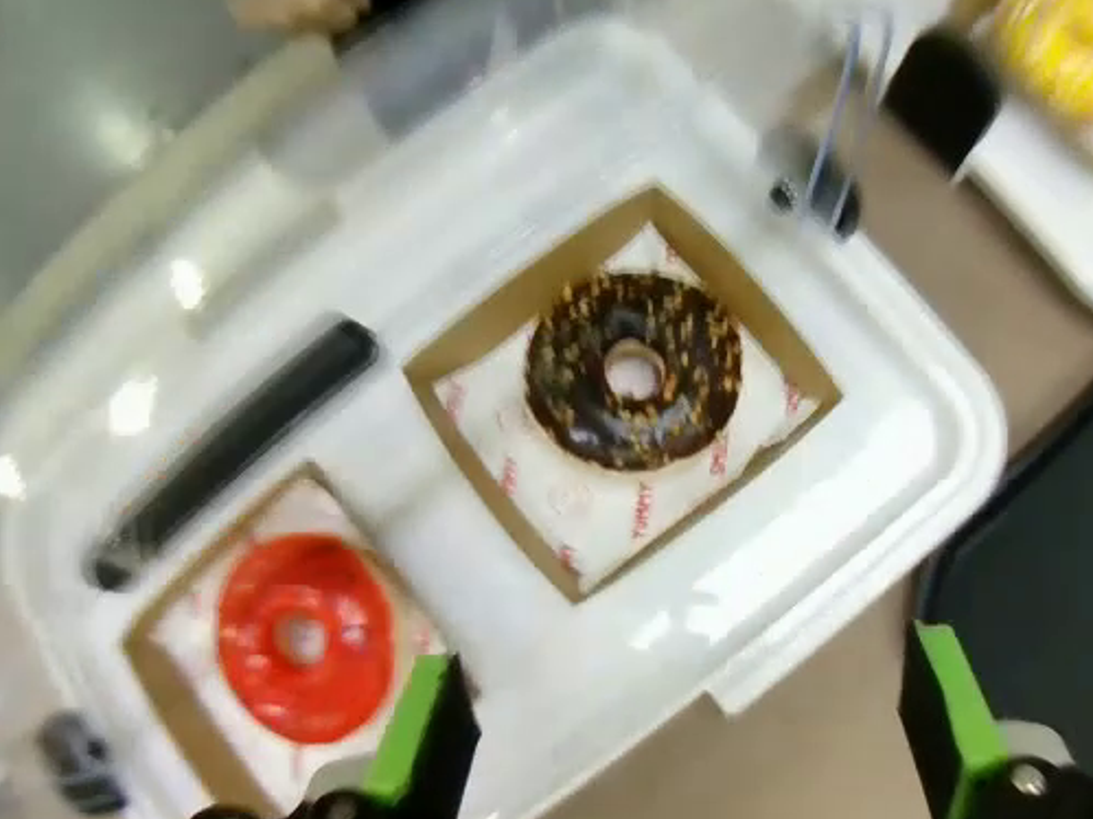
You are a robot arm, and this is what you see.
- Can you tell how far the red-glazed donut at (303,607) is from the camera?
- Roughly 323 millimeters.
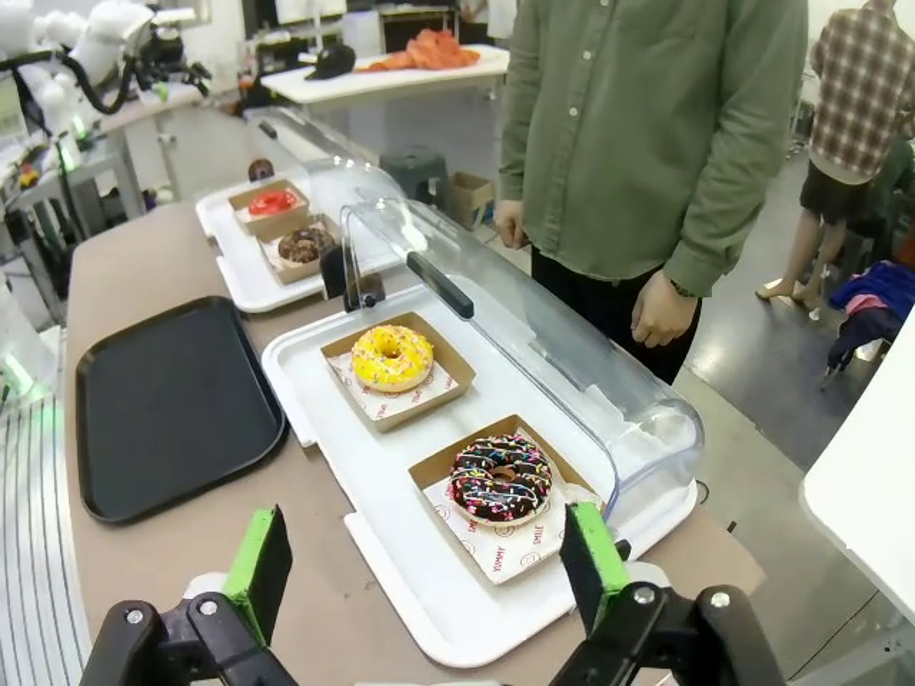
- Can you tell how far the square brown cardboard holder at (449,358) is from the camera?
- Roughly 595 millimeters.
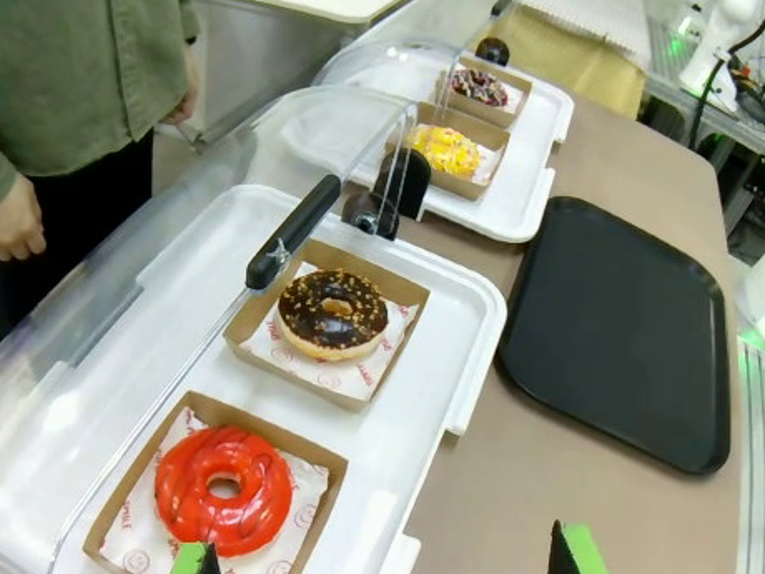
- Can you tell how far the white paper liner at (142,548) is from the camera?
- Roughly 383 millimeters.
